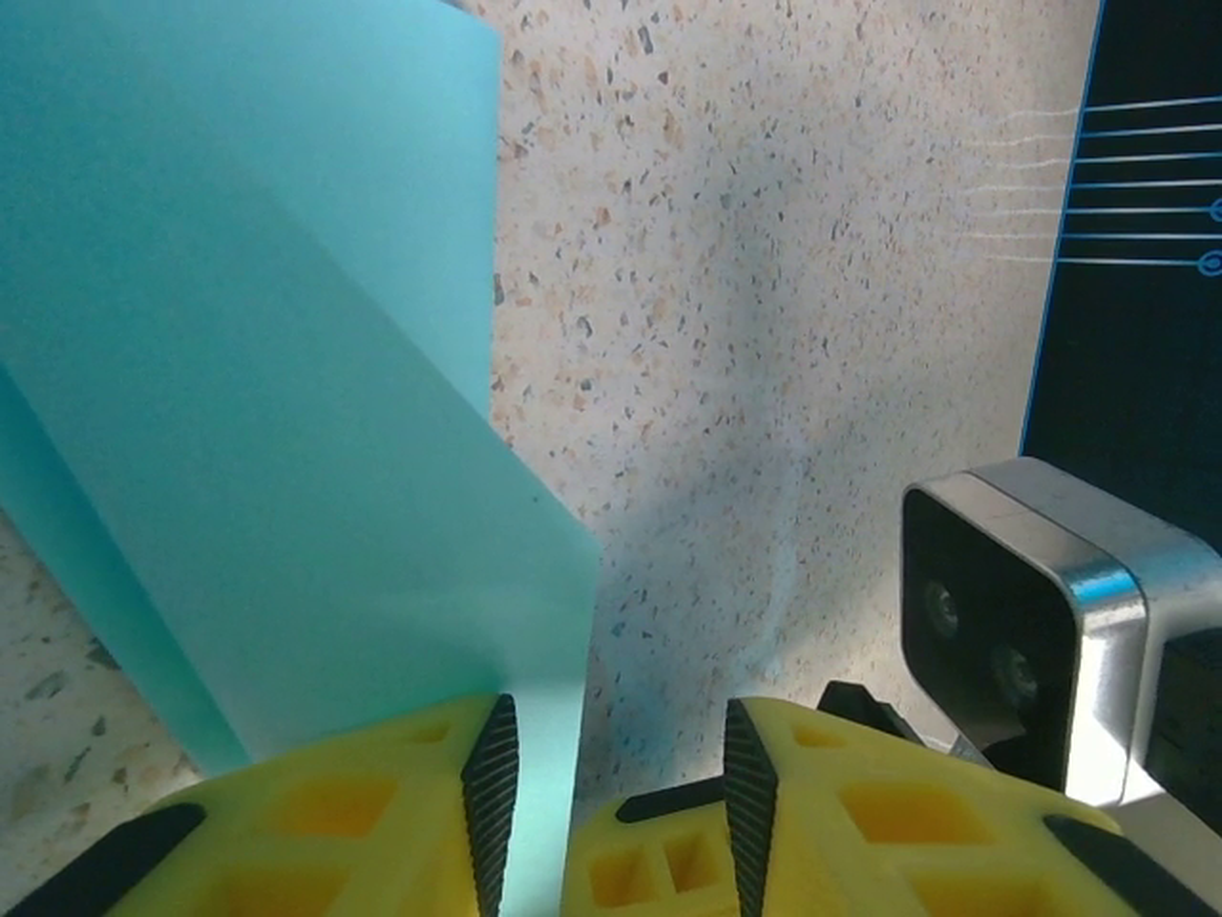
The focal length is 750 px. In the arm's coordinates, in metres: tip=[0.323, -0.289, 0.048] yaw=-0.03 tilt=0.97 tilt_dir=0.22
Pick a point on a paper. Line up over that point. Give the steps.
Paper: at (350, 558)
Going straight down, the gripper lands at: (470, 662)
Gap right in the image ~ -0.016 m
Gap up in the image ~ 0.021 m
Image right, in the arm's axes = (cos(yaw), sin(yaw)) = (cos(-0.03), sin(-0.03)) = (1.000, -0.030)
Image up, in the arm's axes = (-sin(yaw), cos(yaw)) = (0.030, 1.000)
Move = gap right * image right + gap up * image up = -0.016 * (1.000, -0.030) + 0.021 * (0.030, 1.000) = (-0.015, 0.021) m
Target = tip + move = (0.323, -0.289) + (-0.015, 0.021) = (0.308, -0.268) m
Length of the move = sqrt((-0.015)**2 + 0.021**2) = 0.026 m
Lined up to begin with (within 0.02 m)? 0.026 >= 0.02, so no
